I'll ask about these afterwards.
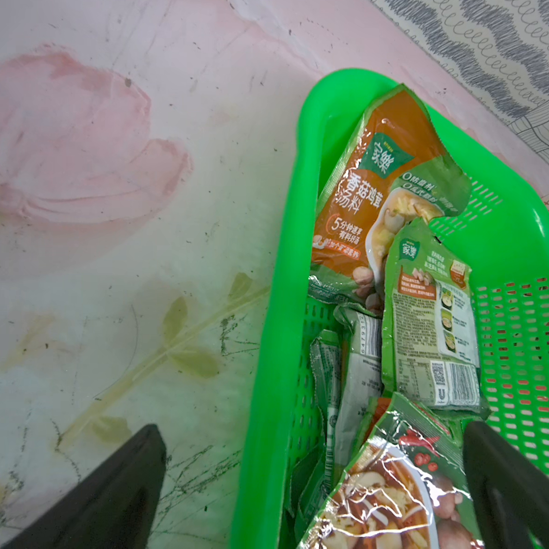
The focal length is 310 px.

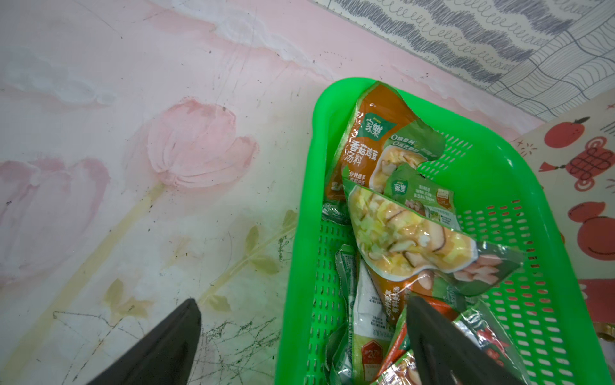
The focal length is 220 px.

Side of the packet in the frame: right.
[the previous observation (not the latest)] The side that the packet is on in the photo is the right.
